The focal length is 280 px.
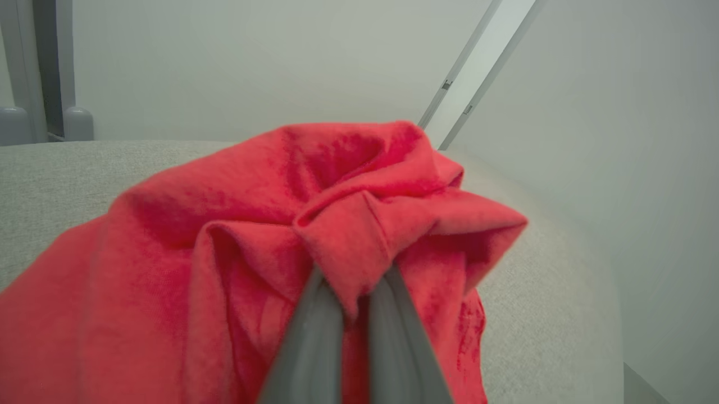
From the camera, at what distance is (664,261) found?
2.195 ft

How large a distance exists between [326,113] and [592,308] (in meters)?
0.728

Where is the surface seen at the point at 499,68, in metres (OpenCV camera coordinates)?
(0.521, -0.490, 1.010)

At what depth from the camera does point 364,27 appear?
68.7 centimetres

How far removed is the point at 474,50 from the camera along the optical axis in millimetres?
1060

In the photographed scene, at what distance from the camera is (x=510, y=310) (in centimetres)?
28.4

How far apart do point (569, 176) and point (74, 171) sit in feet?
3.361

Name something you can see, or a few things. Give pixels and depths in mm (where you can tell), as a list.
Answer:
- red clothing (224,213)
- seat (56,180): 207 mm

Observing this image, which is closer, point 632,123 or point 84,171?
point 84,171

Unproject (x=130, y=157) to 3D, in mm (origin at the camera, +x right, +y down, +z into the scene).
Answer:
(-224, -41, 261)

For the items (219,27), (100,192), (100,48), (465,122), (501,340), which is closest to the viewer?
(100,192)

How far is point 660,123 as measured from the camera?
609 millimetres

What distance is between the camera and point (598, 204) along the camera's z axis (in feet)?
2.433

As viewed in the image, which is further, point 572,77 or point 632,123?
point 572,77

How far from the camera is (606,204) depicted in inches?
28.83

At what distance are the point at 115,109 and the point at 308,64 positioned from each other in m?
0.399

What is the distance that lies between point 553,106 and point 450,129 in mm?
441

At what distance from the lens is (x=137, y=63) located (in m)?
0.443
